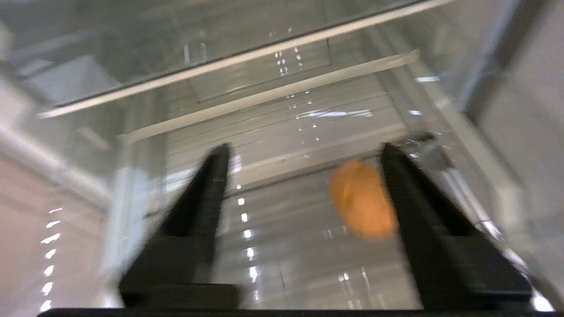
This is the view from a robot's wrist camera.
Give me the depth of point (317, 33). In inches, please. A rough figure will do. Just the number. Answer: 11
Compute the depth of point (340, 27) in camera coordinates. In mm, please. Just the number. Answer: 277
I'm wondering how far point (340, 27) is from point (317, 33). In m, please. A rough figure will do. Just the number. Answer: 0.02
